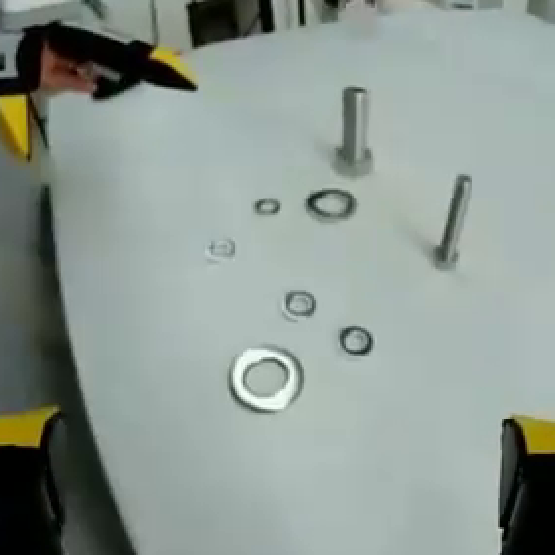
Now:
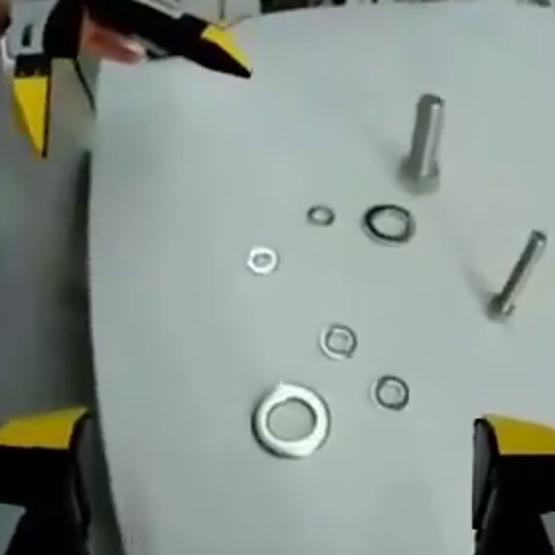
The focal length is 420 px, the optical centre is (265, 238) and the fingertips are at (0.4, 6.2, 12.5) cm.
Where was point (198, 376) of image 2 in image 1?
[173, 353]
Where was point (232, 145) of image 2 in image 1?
[182, 156]
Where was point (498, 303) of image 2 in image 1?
[442, 253]
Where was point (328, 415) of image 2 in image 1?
[300, 369]
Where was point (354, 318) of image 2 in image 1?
[310, 284]
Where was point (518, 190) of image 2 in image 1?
[448, 159]
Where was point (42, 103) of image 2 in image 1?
[23, 114]
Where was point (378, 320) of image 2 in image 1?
[332, 283]
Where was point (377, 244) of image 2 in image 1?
[322, 222]
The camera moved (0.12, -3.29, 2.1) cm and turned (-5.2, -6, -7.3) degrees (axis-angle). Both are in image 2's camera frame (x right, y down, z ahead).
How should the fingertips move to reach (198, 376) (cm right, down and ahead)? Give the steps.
Same point in image 1: (173, 353)
Lens distortion: small
With the camera's turn undone = (173, 353) rotated by (5.2, 6, 7.3) degrees = (209, 302)
Parallax in y = 302 - 376 = -74 px
Pixels from centre = 302 - 238 = 64 px
Depth = (focal length * move down - pixels from centre * move ahead) / parallax = (420 * (-3.29) - 64 * 2.1) / (-74) = (-1381.8 - 134.4) / (-74) = -1516.2 / (-74) = 20.5 cm
Right of the camera ~ -3.4 cm
Down from the camera ~ 7.0 cm
From the fingertips = (right, down, depth) - fingertips = (-3.4, 7.0, 20.5) - (0.4, 6.2, 12.5) = (-3.8, 0.8, 8.0) cm
Would the fingertips close on that exact spot? no
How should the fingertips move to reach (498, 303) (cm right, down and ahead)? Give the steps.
Same point in image 1: (442, 253)
Lens distortion: too large to triangulate
Depth ~ 20.4 cm
Right of the camera ~ 12.8 cm
Down from the camera ~ 3.6 cm
From the fingertips = (right, down, depth) - fingertips = (12.8, 3.6, 20.4) - (0.4, 6.2, 12.5) = (12.4, -2.6, 7.9) cm
Would the fingertips close on that exact spot? no
